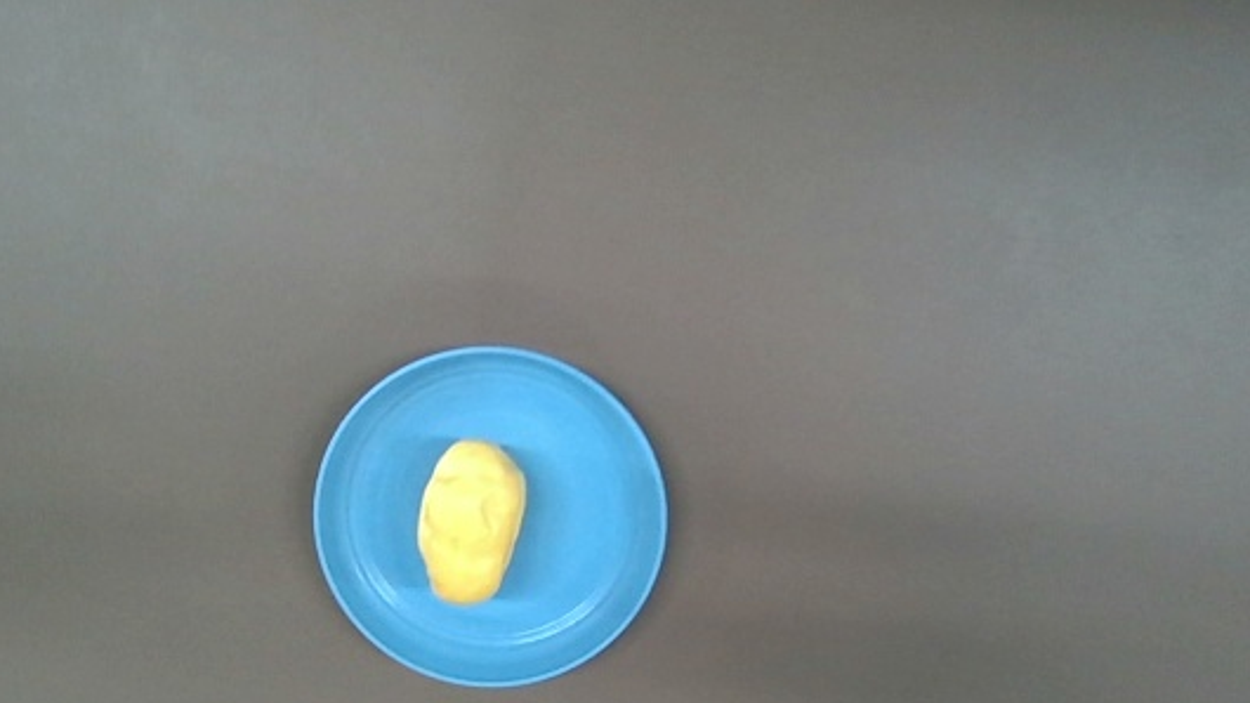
Which would take more wrapping paper to cover completely, the light-blue plate at 588,555 or the yellow potato at 472,496?

the light-blue plate

Would the yellow potato at 472,496 overhang the gripper more than the light-blue plate at 588,555 does?

no

